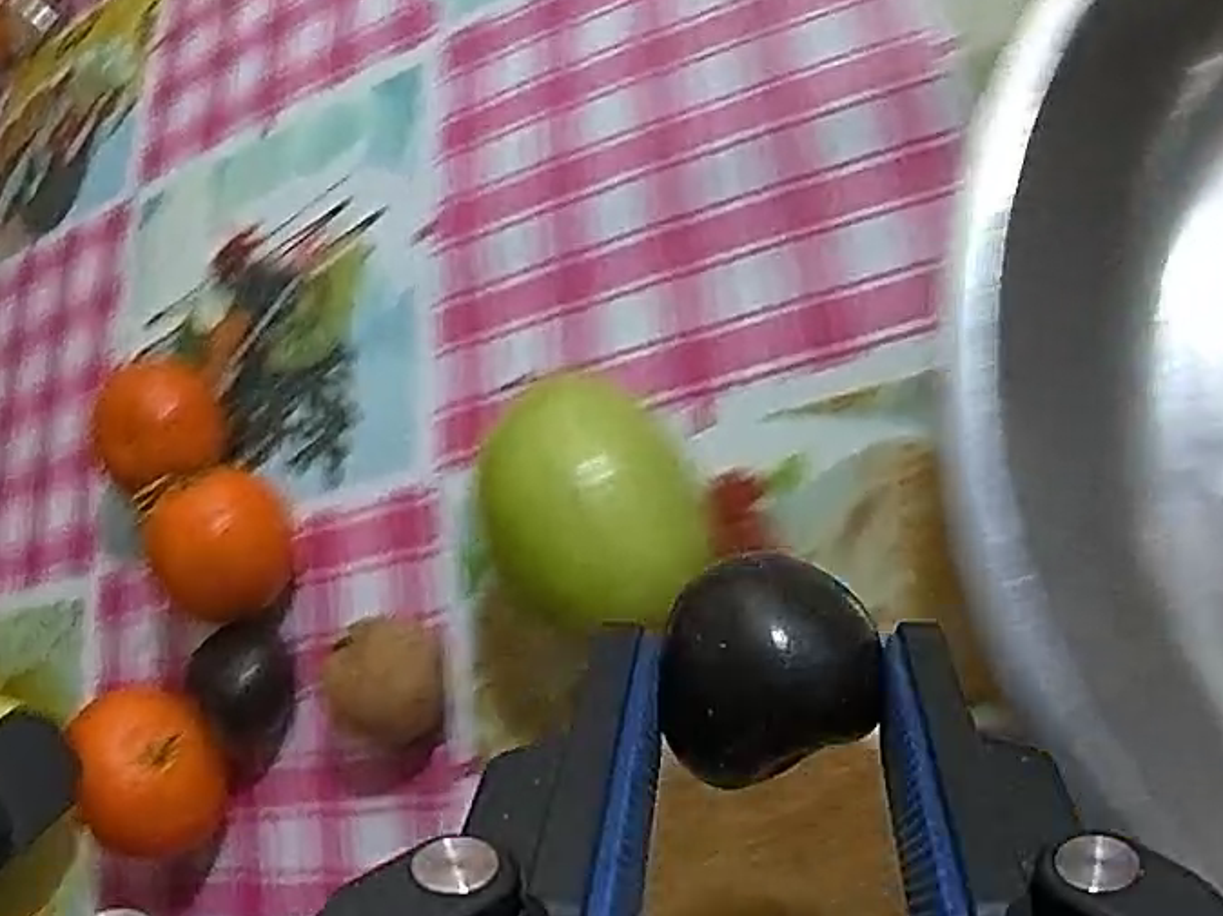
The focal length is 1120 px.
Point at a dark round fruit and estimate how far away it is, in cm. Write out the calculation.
Position in the image: (766, 650)
Edge pixels: (717, 565), (802, 757)
Size in pixels = √((802 − 717)² + (757 − 565)²) = 210 px
True size ≈ 2.3 cm
Depth = focal length × true size / size in pixels = 1120 × 2.3 / 210 = 12.3 cm
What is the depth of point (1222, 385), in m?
0.174
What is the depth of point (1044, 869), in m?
0.074
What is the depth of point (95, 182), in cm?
32.3
